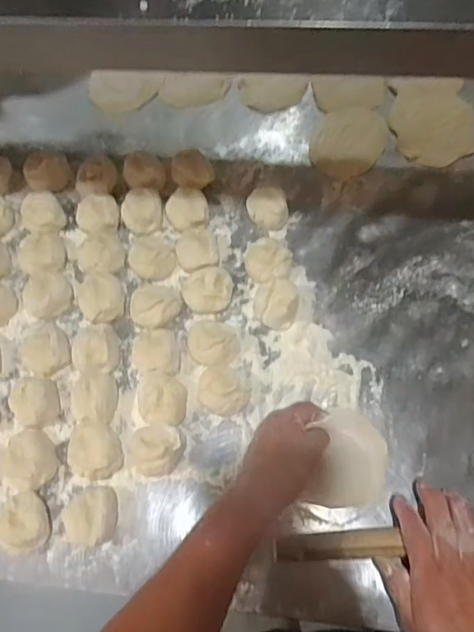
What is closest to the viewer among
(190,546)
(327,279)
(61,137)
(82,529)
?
(190,546)

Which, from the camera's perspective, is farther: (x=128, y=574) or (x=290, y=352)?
(x=290, y=352)

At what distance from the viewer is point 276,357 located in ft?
1.805

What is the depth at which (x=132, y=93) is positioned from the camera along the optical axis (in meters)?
0.668

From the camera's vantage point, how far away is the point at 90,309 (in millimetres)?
554

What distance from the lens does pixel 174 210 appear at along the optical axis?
59.0 centimetres

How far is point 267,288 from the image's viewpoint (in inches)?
21.53

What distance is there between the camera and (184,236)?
57.3cm

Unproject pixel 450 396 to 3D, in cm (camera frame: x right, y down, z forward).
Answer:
(22.5, 8.5, 53.2)

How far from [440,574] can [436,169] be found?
1.468 ft

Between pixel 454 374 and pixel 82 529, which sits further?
pixel 454 374

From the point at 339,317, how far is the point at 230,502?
10.25 inches

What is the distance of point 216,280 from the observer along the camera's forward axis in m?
0.552

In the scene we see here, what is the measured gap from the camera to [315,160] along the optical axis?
0.634 m

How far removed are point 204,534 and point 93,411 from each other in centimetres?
18.8

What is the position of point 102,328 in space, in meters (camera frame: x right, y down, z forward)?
(-0.143, 0.014, 0.537)

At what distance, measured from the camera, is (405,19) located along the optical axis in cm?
31.9

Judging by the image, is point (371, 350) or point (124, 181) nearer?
point (371, 350)

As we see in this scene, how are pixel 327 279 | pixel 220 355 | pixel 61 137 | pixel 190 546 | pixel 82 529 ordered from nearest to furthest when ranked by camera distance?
pixel 190 546
pixel 82 529
pixel 220 355
pixel 327 279
pixel 61 137

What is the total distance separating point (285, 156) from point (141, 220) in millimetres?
199

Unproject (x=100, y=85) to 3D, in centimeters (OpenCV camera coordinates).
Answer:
(-18.1, -30.6, 67.1)

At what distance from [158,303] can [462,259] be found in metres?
0.351

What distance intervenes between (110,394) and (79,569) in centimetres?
16.6
